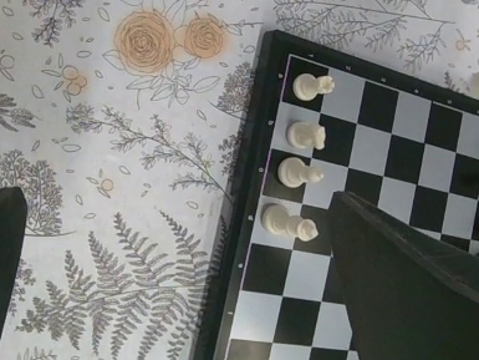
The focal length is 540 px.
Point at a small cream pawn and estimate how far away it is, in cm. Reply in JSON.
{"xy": [310, 85], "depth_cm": 35.4}
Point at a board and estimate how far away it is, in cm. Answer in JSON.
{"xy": [406, 153], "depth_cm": 39.3}
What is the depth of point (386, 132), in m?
0.386
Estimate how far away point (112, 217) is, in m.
0.334
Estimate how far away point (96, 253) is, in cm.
33.0
